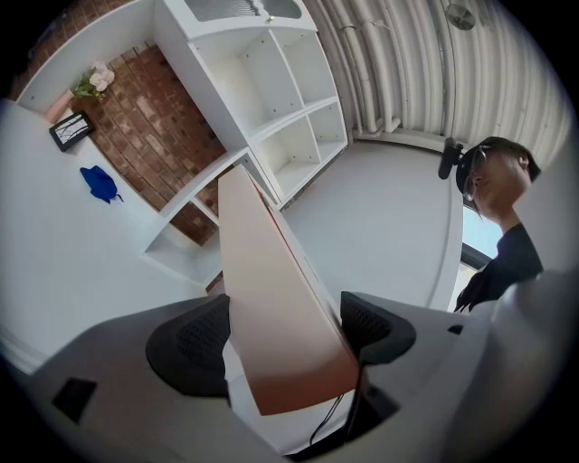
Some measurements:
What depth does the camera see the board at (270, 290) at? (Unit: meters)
The board at (270, 290) is at a depth of 0.079 m.

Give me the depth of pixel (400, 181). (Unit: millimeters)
The distance from the camera to pixel (400, 181) is 857 mm.

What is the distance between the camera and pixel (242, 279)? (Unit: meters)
The depth of pixel (242, 279) is 0.089 m.

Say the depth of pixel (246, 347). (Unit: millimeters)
Pixel (246, 347) lies at roughly 64 mm from the camera.

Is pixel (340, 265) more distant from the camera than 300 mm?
Yes

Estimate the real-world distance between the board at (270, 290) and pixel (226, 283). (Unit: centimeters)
The board at (270, 290) and pixel (226, 283) sit about 3.6 cm from each other.

